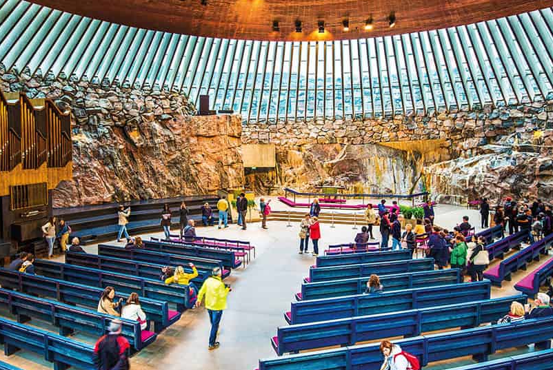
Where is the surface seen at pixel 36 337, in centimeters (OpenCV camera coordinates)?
(-280, 176, 461)

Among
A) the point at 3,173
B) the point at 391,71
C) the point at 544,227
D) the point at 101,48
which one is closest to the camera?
the point at 3,173

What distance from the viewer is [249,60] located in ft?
74.0

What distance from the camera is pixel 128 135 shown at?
1850 cm

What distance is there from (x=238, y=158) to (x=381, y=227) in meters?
11.6

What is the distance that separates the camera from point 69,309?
17.0 ft

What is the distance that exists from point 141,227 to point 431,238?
10186mm

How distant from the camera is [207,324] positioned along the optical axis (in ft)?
20.3

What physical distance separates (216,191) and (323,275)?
13516mm

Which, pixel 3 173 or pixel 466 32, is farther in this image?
pixel 466 32

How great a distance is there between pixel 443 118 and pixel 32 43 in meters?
21.9

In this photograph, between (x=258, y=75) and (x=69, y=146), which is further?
(x=258, y=75)

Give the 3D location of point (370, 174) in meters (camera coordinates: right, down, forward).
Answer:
(5.82, -0.68, 24.62)

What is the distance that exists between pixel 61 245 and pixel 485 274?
412 inches

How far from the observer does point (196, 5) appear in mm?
12909

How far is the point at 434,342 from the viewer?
174 inches

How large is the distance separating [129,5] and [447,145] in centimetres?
1902

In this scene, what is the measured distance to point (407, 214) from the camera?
48.3ft

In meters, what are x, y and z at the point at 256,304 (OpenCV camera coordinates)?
(-0.35, 2.08, 7.00)

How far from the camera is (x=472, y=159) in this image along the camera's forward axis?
21539mm

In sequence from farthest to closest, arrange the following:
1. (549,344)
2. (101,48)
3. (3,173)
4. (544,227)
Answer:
(101,48) → (544,227) → (3,173) → (549,344)

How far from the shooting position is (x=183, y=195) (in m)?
19.5
